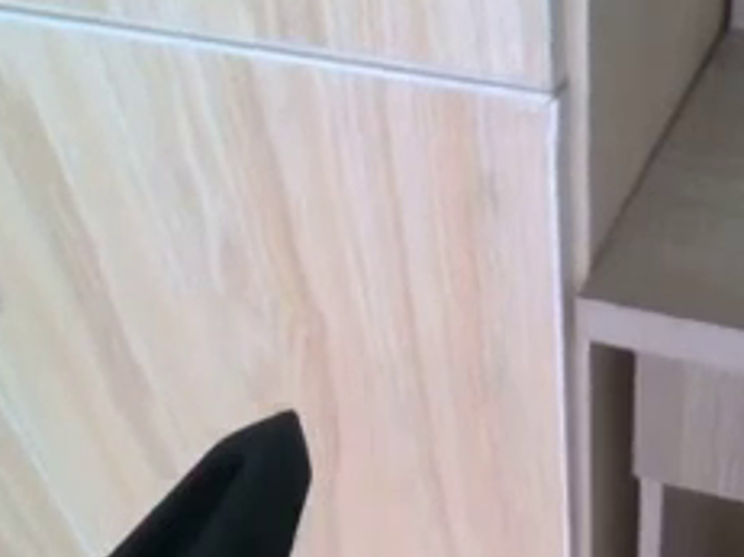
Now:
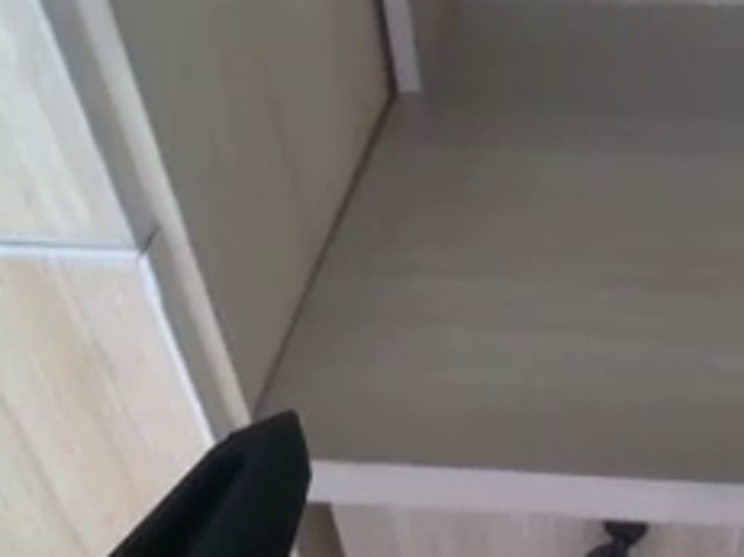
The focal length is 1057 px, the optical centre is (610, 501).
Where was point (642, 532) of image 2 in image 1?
out of view
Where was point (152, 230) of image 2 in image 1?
[564, 82]
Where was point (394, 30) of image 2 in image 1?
out of view
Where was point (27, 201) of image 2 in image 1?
[478, 42]
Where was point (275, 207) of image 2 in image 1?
[638, 95]
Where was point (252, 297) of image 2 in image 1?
[611, 166]
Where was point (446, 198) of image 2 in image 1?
out of view
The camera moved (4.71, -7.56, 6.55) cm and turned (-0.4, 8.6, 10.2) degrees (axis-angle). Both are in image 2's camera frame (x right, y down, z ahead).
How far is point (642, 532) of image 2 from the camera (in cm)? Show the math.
Match in image 1: out of view, so can't triangulate
Depth by eye ~ 48.6 cm
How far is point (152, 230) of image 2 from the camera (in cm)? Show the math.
Match in image 1: (564, 82)
Lens distortion: small
Without the rotation = (564, 82) rotated by (0.4, -8.6, -10.2) degrees = (326, 93)
Parallax in x = 326 - 152 = 174 px
Pixels from centre = 326 - 610 = -284 px
Depth = (focal length * move right - pixels from centre * move ahead) / parallax = (1057 * 4.71 - (-284) * 6.55) / 174 = (4978.47 - (-1860.2)) / 174 = 6838.67 / 174 = 39.3 cm
